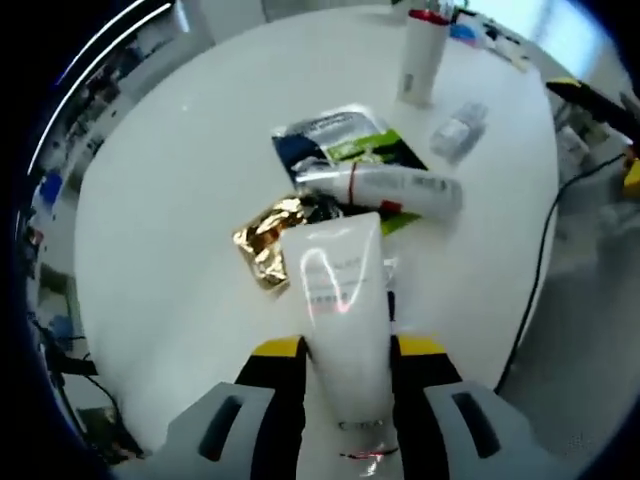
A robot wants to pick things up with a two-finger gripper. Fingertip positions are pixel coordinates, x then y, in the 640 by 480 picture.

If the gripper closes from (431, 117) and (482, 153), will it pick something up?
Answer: Yes

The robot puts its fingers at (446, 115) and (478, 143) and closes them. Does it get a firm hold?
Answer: Yes

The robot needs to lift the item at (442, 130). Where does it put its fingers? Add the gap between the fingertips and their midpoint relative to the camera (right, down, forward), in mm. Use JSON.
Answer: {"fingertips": [[445, 116], [478, 141]], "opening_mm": 51, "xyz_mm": [144, -138, 192]}

